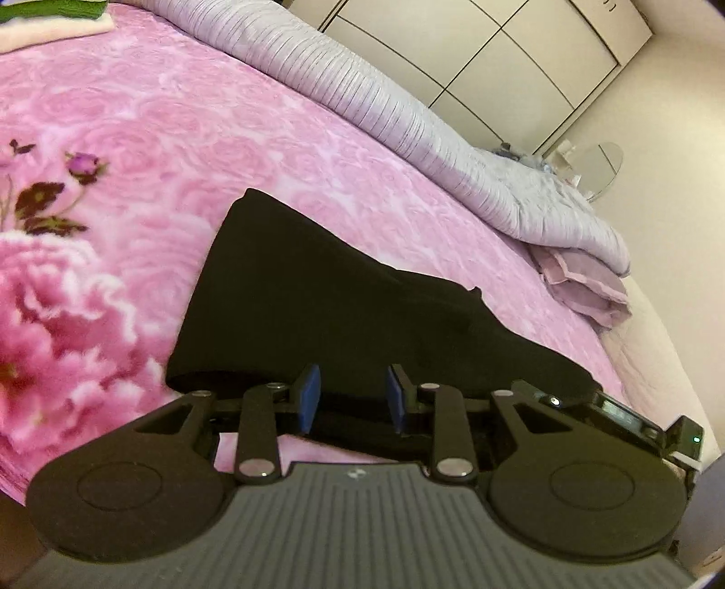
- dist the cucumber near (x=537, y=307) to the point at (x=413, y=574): Not in the image.
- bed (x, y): (x=181, y=136)
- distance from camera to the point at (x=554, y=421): 0.073 meters.
